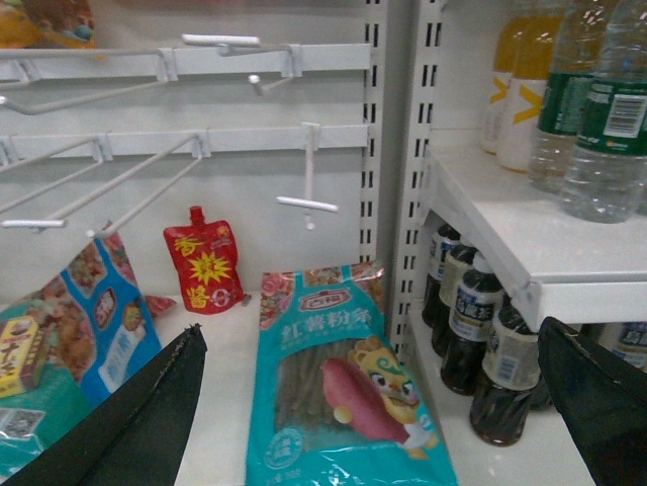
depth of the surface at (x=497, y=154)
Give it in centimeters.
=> Approx. 49.7 cm.
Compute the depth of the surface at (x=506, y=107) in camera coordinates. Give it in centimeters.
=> Approx. 46.2 cm.
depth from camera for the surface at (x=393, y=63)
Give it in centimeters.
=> Approx. 56.2 cm.
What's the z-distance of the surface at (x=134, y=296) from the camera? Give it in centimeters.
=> Approx. 43.4 cm.
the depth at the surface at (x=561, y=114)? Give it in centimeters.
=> Approx. 38.1 cm.
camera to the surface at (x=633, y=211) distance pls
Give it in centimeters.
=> Approx. 36.1 cm.
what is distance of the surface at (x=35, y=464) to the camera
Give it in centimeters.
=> Approx. 6.0 cm.
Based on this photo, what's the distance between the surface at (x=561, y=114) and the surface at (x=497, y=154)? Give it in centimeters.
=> Approx. 11.7 cm.
